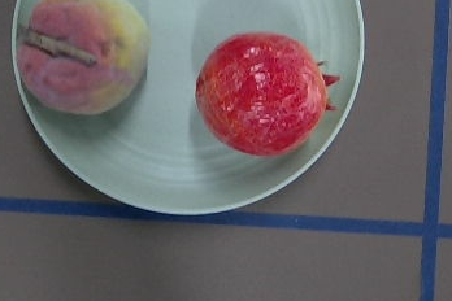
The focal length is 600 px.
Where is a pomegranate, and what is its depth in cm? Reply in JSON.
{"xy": [260, 83], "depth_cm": 34.6}
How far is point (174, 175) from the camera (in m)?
0.405
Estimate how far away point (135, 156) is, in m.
0.408
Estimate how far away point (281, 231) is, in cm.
41.6
